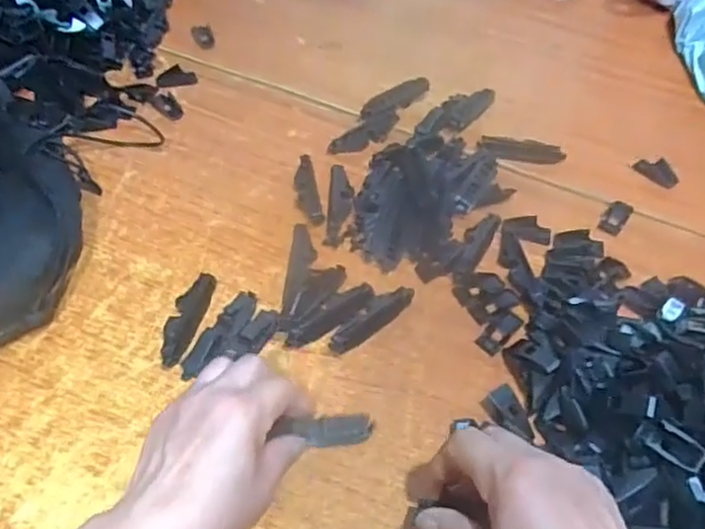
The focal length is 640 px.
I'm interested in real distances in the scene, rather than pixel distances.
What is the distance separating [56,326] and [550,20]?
65.6 centimetres

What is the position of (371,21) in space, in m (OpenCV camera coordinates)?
(0.023, -0.296, 0.783)

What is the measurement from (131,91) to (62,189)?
0.200 meters

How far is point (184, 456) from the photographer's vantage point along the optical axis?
1.122 feet

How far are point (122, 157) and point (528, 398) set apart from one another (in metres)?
0.412

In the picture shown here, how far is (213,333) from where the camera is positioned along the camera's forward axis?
0.466 metres

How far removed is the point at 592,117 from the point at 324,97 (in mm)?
284

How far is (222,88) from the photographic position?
0.679 m

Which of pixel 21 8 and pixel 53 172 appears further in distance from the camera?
pixel 21 8

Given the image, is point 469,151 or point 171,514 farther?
point 469,151

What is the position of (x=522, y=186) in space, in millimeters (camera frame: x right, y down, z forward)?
(155, -72, 590)

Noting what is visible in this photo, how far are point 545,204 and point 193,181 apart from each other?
319 mm

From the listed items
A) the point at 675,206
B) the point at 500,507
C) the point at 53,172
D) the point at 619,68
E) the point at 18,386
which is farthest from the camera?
the point at 619,68

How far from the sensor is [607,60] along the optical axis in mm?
737

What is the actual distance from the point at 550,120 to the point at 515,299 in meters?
0.255

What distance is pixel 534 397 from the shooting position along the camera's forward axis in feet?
1.465

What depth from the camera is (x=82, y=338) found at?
1.548 feet

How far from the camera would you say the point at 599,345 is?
474mm

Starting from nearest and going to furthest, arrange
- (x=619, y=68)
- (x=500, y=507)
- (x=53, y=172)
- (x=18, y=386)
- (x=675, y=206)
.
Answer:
(x=500, y=507), (x=18, y=386), (x=53, y=172), (x=675, y=206), (x=619, y=68)

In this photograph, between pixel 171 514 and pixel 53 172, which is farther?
pixel 53 172

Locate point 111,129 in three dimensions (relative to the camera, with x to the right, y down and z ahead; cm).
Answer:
(-23.2, -13.0, 61.7)

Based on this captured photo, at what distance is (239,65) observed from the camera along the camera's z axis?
0.708 meters

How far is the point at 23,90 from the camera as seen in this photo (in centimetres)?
62.5
